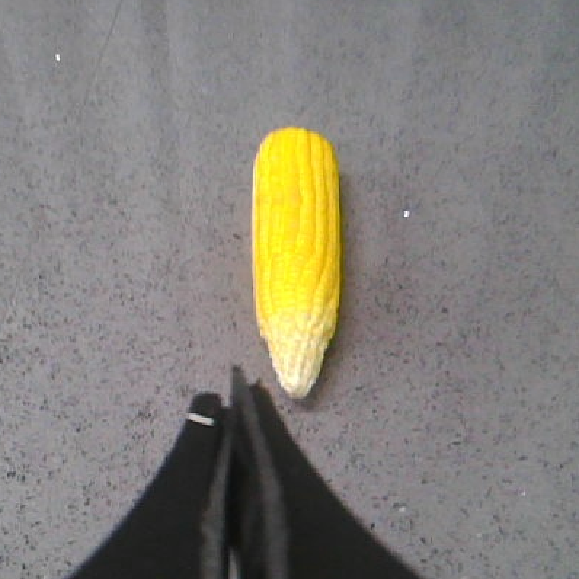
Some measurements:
* **the corn located at column 294, row 204 horizontal side vs hand:** right
* **the corn located at column 294, row 204 forward separation from the gripper tips along the approach axis:** 11 inches
